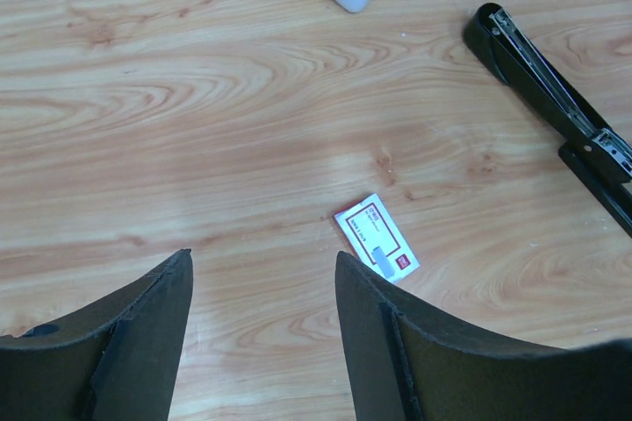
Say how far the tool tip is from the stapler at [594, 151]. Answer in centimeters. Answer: 31.8
